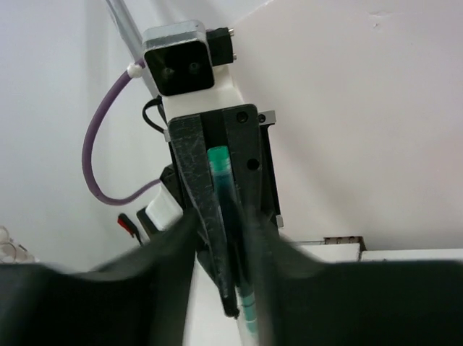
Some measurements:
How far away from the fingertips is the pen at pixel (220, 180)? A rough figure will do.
about 2 centimetres
